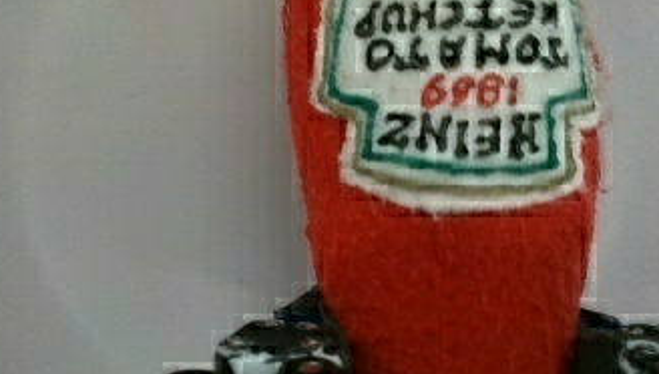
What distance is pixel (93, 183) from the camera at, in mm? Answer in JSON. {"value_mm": 181}
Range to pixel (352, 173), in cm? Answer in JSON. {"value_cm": 13.4}
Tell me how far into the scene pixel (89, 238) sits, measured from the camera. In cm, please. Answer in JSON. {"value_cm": 18.2}
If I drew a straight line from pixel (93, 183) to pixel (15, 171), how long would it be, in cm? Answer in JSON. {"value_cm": 2.2}
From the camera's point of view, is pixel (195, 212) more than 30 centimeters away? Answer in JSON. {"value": false}
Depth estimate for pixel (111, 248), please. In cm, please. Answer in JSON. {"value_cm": 18.3}
